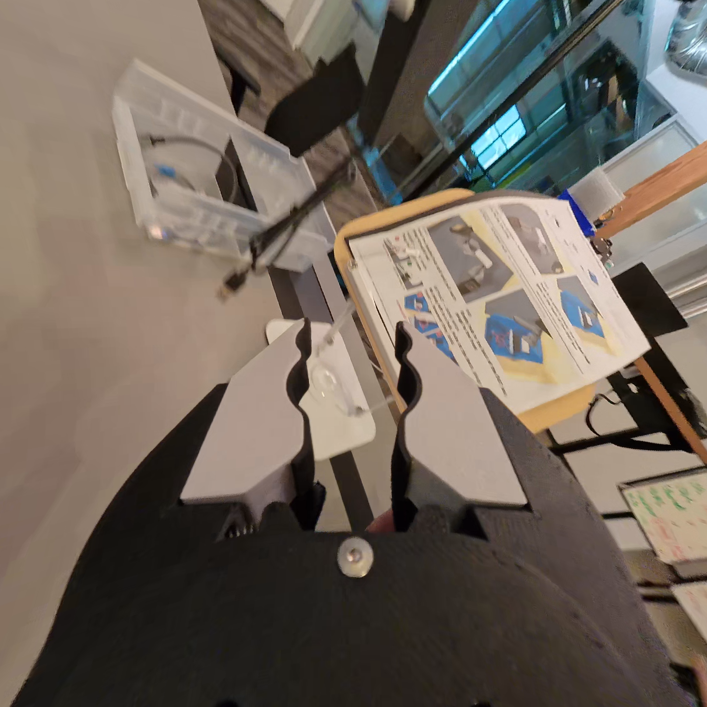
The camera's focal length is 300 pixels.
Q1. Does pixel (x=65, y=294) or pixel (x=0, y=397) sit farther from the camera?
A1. pixel (x=65, y=294)

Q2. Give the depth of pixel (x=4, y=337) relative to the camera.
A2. approx. 26.1 cm

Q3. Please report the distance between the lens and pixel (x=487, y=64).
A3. approx. 490.4 cm

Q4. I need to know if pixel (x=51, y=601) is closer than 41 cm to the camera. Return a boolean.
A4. true

